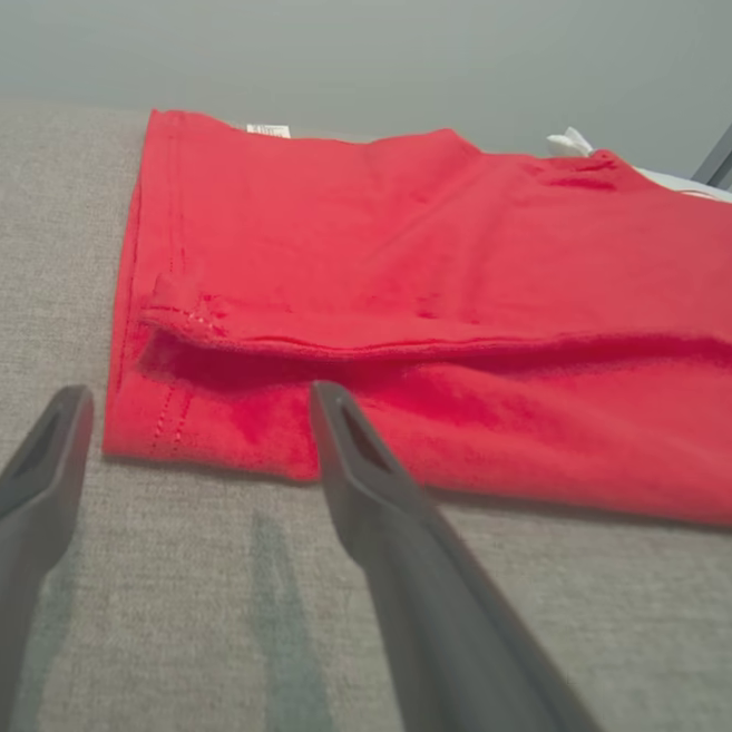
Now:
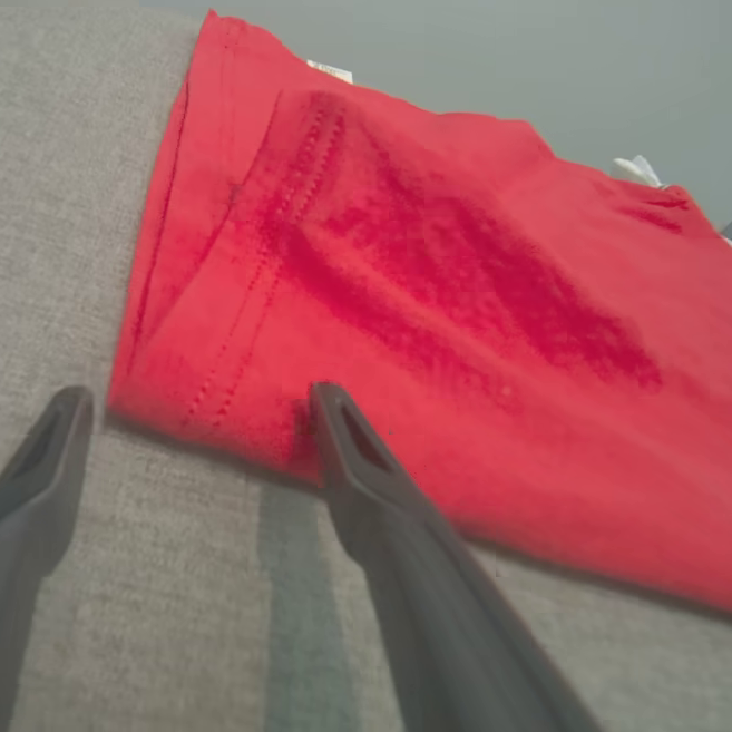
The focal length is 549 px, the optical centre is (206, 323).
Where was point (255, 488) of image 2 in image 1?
[232, 489]
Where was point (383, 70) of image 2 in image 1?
[335, 102]
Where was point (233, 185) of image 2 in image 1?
[186, 258]
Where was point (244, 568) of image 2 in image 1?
[229, 549]
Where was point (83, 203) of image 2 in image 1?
[70, 300]
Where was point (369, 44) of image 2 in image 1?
[315, 83]
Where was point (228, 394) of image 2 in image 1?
[197, 422]
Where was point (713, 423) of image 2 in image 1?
[639, 358]
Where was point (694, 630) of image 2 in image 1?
[630, 535]
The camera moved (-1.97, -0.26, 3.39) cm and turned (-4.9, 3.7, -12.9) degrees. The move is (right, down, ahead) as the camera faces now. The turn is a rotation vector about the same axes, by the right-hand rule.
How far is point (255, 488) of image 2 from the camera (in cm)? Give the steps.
In image 1: (232, 489)
Lens distortion: small
With the camera's turn undone = (232, 489) rotated by (4.9, -3.7, 12.9) degrees = (165, 437)
Disparity in x = 165 − 255 = -90 px
Pixels from centre = 165 − 206 = -41 px
Depth = (focal length × move right − pixels from centre × move ahead) ÷ disparity = (549 × (-1.97) − (-41) × 3.39) ÷ (-90) = (-1081.53 − (-138.99)) ÷ (-90) = -942.54 ÷ (-90) = 10.5 cm
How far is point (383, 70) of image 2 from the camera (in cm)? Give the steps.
In image 1: (335, 102)
Lens distortion: small
With the camera's turn undone = (335, 102) rotated by (4.9, -3.7, 12.9) degrees = (354, 82)
Disparity in x = 354 − 383 = -29 px
Pixels from centre = 354 − 206 = 148 px
Depth = (focal length × move right − pixels from centre × move ahead) ÷ disparity = (549 × (-1.97) − 148 × 3.39) ÷ (-29) = (-1081.53 − 501.72) ÷ (-29) = -1583.25 ÷ (-29) = 54.6 cm
